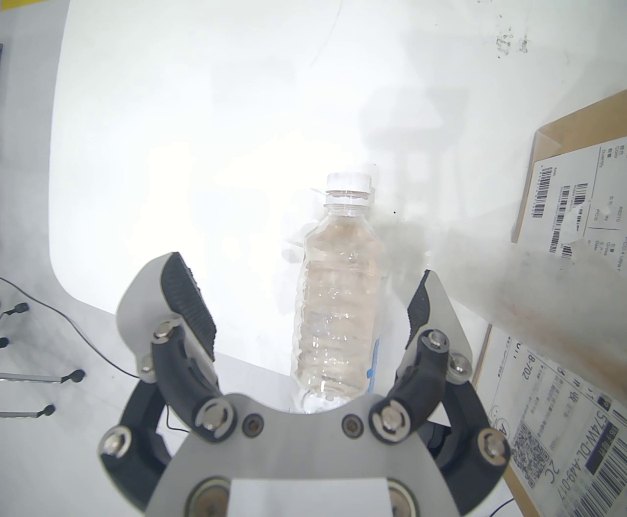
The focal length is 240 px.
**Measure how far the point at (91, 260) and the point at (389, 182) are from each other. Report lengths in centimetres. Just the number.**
31.8

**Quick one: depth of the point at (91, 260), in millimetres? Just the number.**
250

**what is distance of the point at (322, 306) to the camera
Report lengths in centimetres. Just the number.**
15.6

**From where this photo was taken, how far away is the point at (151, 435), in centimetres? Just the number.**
6.8

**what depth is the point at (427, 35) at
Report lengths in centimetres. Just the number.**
15.6

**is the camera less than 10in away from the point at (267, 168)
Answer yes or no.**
Yes.

